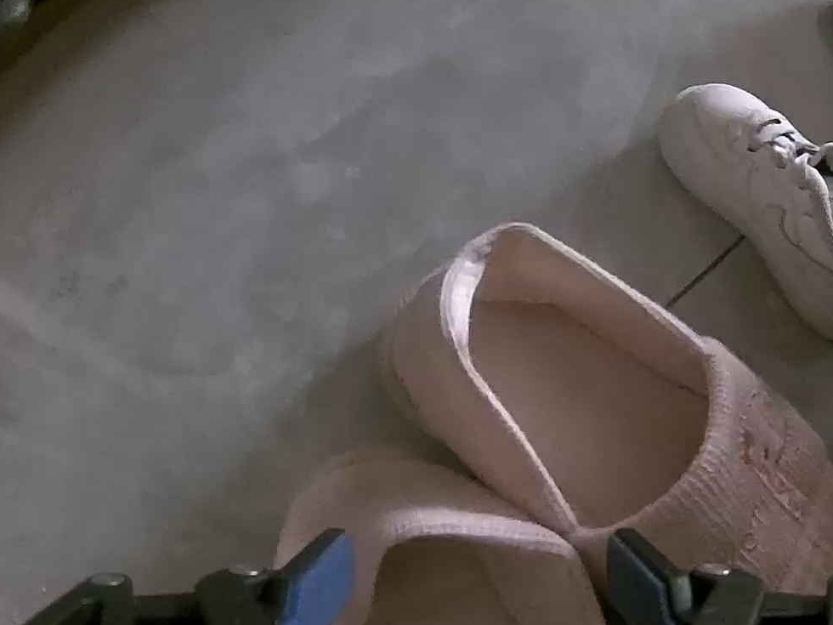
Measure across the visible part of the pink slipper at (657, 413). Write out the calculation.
Real size ≈ 9.0 cm
Opposite edges: (553, 530), (720, 344)
Apparent size = √((720 - 553)² + (530 - 344)²) = 250 px
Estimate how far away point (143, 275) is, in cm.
31.5
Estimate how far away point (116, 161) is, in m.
0.35
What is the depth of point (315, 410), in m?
0.28
